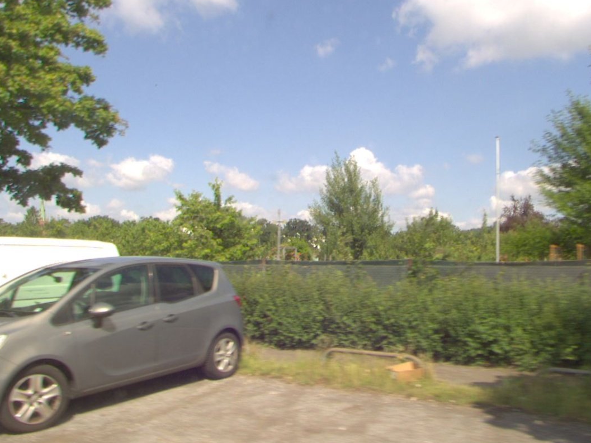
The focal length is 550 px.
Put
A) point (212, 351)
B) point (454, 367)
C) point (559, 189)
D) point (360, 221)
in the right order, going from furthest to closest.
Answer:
1. point (360, 221)
2. point (559, 189)
3. point (454, 367)
4. point (212, 351)

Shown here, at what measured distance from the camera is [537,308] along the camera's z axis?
8.08m

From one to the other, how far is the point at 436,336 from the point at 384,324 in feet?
2.87

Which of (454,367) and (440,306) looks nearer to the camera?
(454,367)

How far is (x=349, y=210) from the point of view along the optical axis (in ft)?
111

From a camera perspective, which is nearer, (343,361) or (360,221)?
(343,361)

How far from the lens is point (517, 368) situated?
771 centimetres

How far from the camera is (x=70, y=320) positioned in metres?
5.49

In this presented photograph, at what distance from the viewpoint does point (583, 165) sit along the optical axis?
1106 cm

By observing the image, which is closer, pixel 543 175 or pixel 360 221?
pixel 543 175

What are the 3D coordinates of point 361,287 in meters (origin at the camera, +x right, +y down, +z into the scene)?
(1.12, 1.08, 9.20)

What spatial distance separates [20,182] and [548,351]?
404 inches

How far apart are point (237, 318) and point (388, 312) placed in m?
2.68

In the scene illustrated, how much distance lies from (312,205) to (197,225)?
15512 millimetres

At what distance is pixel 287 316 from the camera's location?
972 centimetres

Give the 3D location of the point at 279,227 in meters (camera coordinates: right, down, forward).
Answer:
(-0.41, 0.16, 14.28)

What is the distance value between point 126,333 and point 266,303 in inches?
177

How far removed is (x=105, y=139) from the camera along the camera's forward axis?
11.0m

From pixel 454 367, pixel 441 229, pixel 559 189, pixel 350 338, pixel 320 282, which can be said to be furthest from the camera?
pixel 441 229

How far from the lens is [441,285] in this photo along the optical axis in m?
9.27

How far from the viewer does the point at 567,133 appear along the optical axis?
11.0m

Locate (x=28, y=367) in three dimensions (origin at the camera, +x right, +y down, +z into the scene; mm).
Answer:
(-2444, 1290, 5053)

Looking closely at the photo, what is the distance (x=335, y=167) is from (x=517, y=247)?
63.4ft
